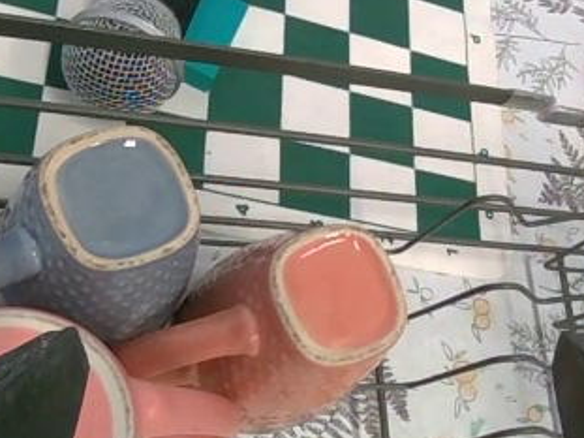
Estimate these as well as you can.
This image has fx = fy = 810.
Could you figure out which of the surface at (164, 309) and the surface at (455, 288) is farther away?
I think the surface at (455, 288).

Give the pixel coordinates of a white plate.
This photo doesn't show any white plate.

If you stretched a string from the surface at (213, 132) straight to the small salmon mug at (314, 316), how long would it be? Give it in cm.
Estimated: 16.5 centimeters.

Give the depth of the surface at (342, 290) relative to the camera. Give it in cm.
Its depth is about 24.7 centimeters.

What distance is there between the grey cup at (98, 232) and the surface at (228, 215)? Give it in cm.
Close to 14.6 centimeters.

